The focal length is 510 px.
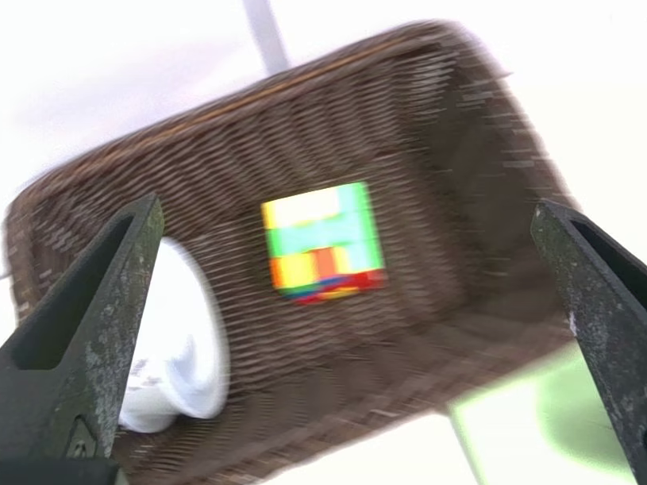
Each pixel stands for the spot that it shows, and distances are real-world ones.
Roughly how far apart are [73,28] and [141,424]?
207 millimetres

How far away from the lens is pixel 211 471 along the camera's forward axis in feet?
0.805

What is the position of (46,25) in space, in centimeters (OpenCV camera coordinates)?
(-11.9, -9.4, 21.3)

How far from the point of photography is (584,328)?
10.3cm

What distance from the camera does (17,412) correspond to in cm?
6.5

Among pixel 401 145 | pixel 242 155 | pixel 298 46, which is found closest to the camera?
pixel 298 46

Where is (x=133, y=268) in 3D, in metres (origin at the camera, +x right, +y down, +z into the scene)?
(-0.037, 0.005, 0.099)

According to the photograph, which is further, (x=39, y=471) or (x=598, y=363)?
(x=598, y=363)

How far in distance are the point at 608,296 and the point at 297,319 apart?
272 mm

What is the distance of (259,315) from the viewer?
355mm

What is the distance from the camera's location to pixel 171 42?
24.6cm

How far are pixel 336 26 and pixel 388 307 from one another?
181mm

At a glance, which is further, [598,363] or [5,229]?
[5,229]

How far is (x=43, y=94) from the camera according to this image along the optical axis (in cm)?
24.7

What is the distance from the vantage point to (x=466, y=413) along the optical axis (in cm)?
33.1

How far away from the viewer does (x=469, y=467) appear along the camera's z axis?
0.325 m

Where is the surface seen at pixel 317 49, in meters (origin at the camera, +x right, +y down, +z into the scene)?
(-0.004, -0.110, 0.289)

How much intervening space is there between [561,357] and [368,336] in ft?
0.405

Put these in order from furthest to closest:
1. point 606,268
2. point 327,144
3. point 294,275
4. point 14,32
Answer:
point 327,144 → point 294,275 → point 14,32 → point 606,268

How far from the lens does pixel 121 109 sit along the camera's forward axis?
27.8 centimetres

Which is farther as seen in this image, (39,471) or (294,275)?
(294,275)

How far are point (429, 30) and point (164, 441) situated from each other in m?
0.283

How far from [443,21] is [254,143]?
13.6 centimetres
